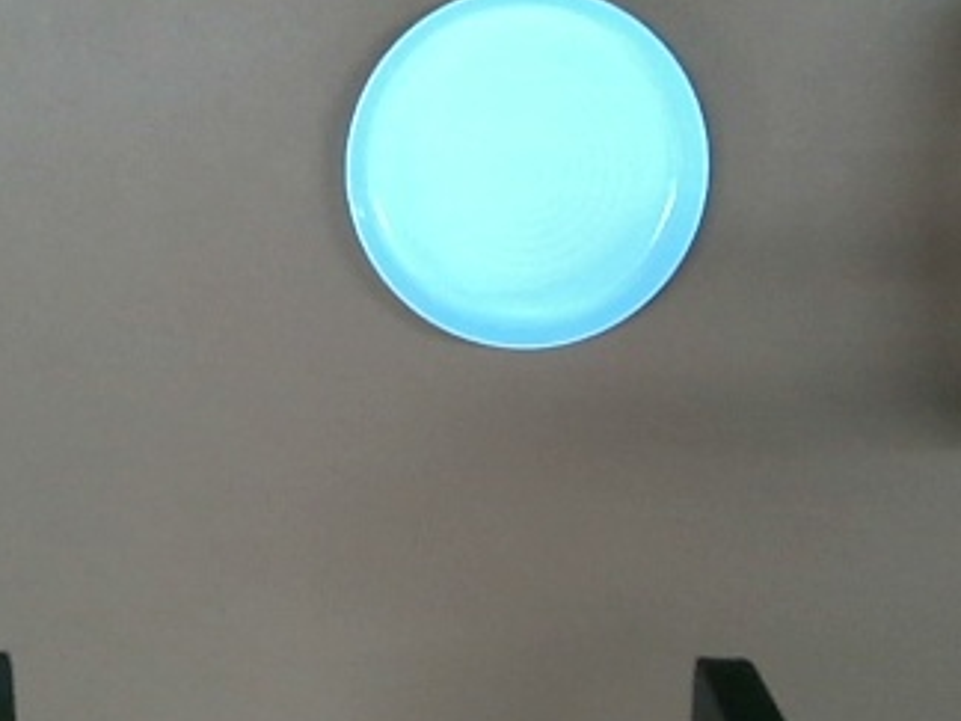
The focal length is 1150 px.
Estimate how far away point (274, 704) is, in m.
0.653
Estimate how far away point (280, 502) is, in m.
0.636
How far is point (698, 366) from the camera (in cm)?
62.5
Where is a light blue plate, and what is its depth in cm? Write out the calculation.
Location: (529, 158)
Endpoints: (348, 167), (707, 167)
Apparent size = 707 - 348 = 359 px
Physical size ≈ 18.5 cm
Distance = focal length × physical size / apparent size = 1150 × 18.5 / 359 = 59.3 cm
